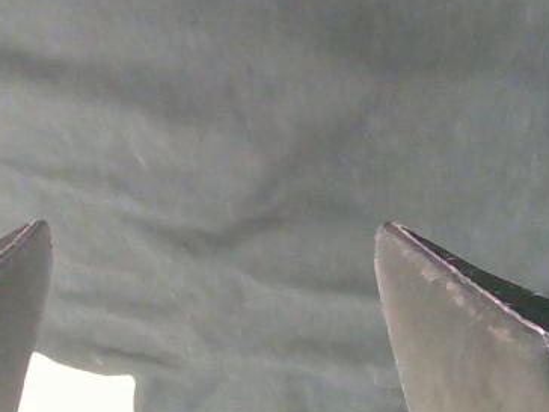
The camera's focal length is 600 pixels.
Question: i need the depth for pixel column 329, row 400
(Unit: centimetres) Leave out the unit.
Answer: 30.3

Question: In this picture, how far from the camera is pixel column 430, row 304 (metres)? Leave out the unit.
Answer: 0.118

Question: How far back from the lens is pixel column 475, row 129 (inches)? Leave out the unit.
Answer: 8.3

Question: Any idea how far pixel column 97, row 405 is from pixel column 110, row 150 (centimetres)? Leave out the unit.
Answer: 17.7

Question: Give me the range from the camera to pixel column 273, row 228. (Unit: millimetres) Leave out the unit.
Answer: 253

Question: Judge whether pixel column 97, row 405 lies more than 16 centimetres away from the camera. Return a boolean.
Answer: true

